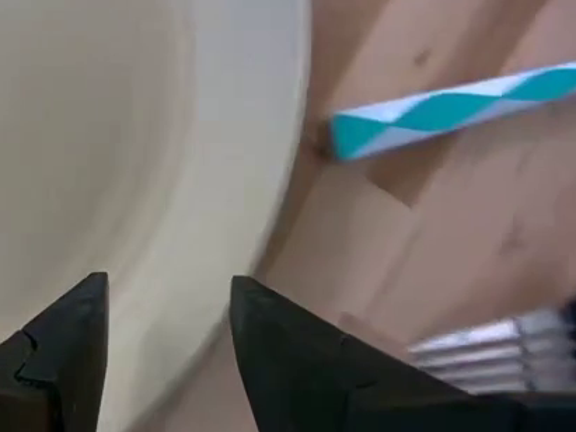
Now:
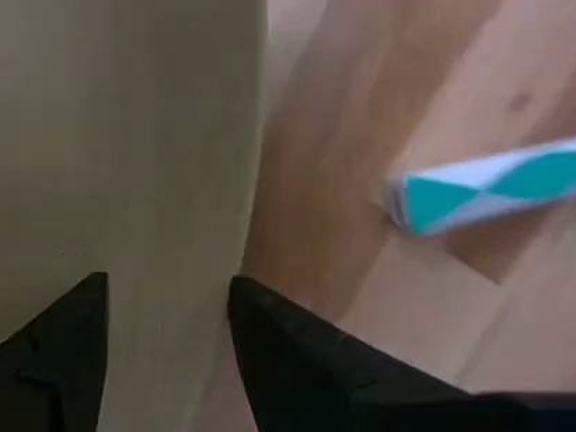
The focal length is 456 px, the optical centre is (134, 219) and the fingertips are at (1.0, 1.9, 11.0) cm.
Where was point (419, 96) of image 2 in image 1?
[343, 50]
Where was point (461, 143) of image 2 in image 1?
[377, 88]
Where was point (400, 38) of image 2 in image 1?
[325, 4]
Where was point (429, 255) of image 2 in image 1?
[353, 180]
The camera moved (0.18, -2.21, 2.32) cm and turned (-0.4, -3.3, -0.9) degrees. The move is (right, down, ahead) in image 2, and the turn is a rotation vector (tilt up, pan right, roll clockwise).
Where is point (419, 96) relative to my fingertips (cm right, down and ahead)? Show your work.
Match in image 1: (343, 50)
Lens distortion: small
With the camera's turn undone = (343, 50) rotated by (0.4, 3.3, 0.9) degrees = (379, 45)
Disparity in y = 45 - 96 = -51 px
Pixels from centre = 45 - 219 = -174 px
Depth = (focal length · move down - pixels from centre · move ahead) / disparity = (456 · (-2.21) - (-174) · 2.32) / (-51) = (-1007.76 - (-403.68)) / (-51) = -604.08 / (-51) = 11.8 cm
Right of the camera = (x - centre x) · depth / focal length = (419 - 134) · 11.8 / 456 = 7.4 cm
Down from the camera = (y - centre y) · depth / focal length = (96 - 219) · 11.8 / 456 = -3.2 cm
From the fingertips = (right, down, depth) - fingertips = (7.4, -3.2, 11.8) - (1.0, 1.9, 11.0) = (6.4, -5.1, 0.8) cm
Between the fingers? no
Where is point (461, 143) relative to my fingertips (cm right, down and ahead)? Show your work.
Match in image 1: (377, 88)
Lens distortion: small
With the camera's turn undone = (377, 88) rotated by (0.4, 3.3, 0.9) degrees = (415, 84)
Disparity in y = 84 - 143 = -59 px
Pixels from centre = 84 - 219 = -135 px
Depth = (focal length · move down - pixels from centre · move ahead) / disparity = (456 · (-2.21) - (-135) · 2.32) / (-59) = (-1007.76 - (-313.2)) / (-59) = -694.56 / (-59) = 11.8 cm
Right of the camera = (x - centre x) · depth / focal length = (461 - 134) · 11.8 / 456 = 8.5 cm
Down from the camera = (y - centre y) · depth / focal length = (143 - 219) · 11.8 / 456 = -2.0 cm
From the fingertips = (right, down, depth) - fingertips = (8.5, -2.0, 11.8) - (1.0, 1.9, 11.0) = (7.5, -3.9, 0.8) cm
Between the fingers? no
